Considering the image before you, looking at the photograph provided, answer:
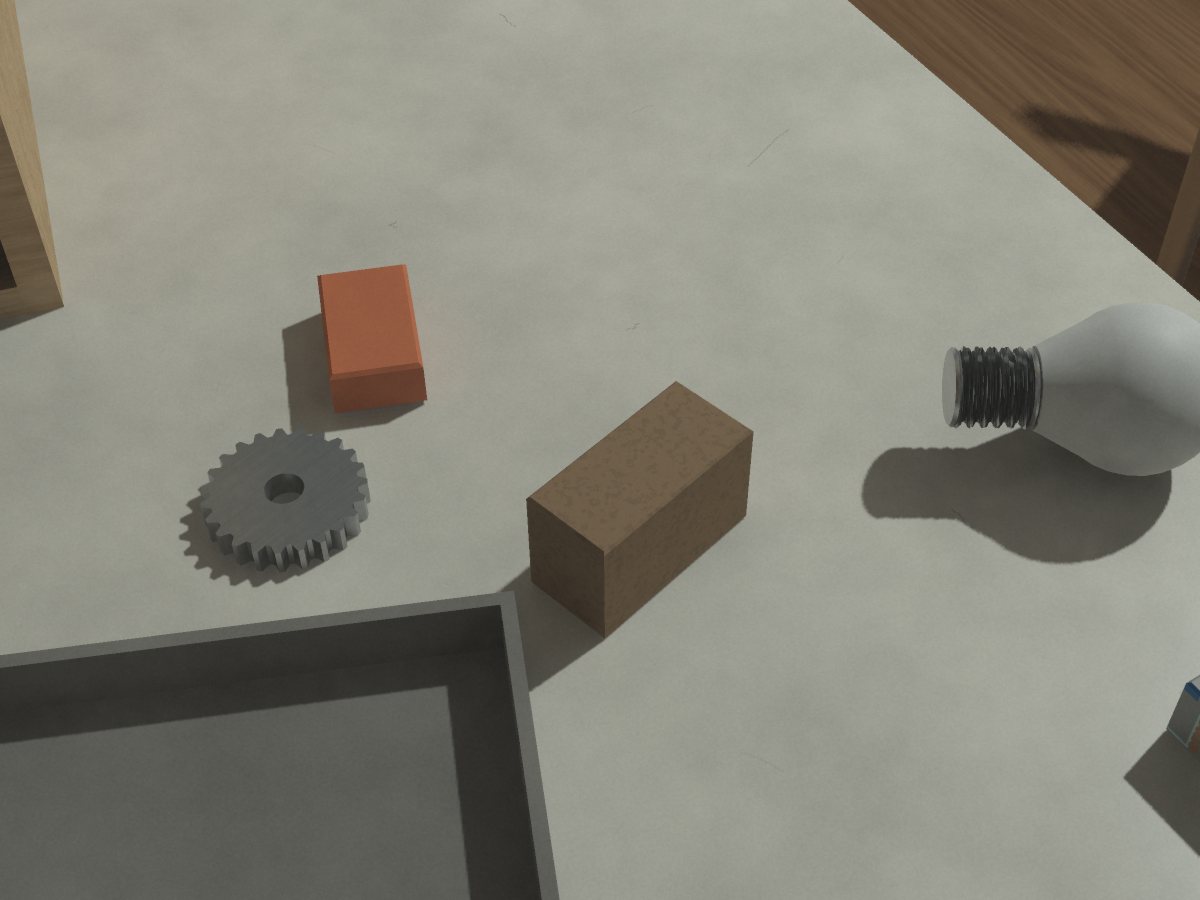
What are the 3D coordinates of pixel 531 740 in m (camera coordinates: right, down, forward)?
(-0.018, 0.076, 0.442)

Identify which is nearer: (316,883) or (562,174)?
(316,883)

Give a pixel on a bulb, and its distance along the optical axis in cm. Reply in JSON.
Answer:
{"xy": [1092, 388], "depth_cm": 50.2}

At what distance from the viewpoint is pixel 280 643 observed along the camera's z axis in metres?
0.47

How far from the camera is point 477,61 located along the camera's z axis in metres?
0.69

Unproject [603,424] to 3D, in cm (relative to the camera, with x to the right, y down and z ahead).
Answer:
(0.1, -0.8, 55.0)

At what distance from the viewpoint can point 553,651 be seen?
0.49m

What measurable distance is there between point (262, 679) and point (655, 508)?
122 millimetres

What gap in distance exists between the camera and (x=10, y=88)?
1.934ft

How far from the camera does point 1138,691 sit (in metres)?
0.48

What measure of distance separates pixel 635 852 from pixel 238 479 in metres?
0.17

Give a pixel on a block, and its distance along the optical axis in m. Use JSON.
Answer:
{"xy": [371, 338], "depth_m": 0.552}

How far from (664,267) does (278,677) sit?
21.0 centimetres

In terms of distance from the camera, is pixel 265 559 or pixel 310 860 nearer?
pixel 310 860

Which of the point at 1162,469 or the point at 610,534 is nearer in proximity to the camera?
the point at 610,534

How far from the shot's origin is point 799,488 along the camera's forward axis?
531mm

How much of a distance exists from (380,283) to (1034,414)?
0.22 metres

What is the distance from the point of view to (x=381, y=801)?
1.489 feet

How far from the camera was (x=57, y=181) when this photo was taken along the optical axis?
2.085 feet
